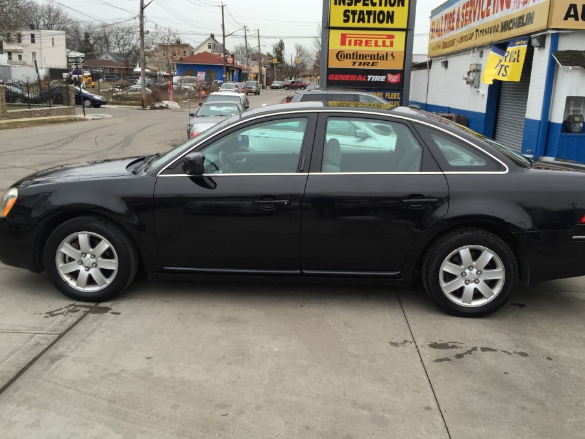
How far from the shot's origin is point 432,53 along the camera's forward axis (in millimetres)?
20710

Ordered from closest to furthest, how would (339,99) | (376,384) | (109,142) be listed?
1. (376,384)
2. (339,99)
3. (109,142)

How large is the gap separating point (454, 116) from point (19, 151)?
11.9 m

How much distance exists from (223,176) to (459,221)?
189 cm

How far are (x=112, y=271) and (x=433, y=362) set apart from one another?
2610 mm

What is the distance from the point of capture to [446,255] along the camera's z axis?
4.26 m

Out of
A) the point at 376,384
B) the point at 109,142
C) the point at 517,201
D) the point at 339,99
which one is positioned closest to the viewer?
the point at 376,384

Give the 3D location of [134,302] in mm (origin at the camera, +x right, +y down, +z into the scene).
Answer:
(-1317, 693, 4581)

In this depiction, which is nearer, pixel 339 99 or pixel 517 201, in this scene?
pixel 517 201

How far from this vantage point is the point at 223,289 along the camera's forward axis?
4916 mm

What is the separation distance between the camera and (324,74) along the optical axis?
14.7 metres

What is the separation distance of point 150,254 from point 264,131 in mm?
1379

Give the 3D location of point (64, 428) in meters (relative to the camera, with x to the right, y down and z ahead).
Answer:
(-1.22, 1.12, 2.95)

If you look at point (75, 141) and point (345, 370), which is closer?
point (345, 370)

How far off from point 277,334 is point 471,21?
1410 centimetres

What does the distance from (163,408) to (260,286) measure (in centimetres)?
197

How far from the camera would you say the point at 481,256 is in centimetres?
424

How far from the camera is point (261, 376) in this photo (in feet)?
11.4

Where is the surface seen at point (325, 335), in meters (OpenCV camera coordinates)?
(0.25, 0.86, 4.06)

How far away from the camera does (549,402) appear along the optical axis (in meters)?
3.24

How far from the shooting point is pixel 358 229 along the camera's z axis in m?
4.30

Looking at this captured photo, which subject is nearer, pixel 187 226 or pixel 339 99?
pixel 187 226

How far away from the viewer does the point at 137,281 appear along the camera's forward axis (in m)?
5.09
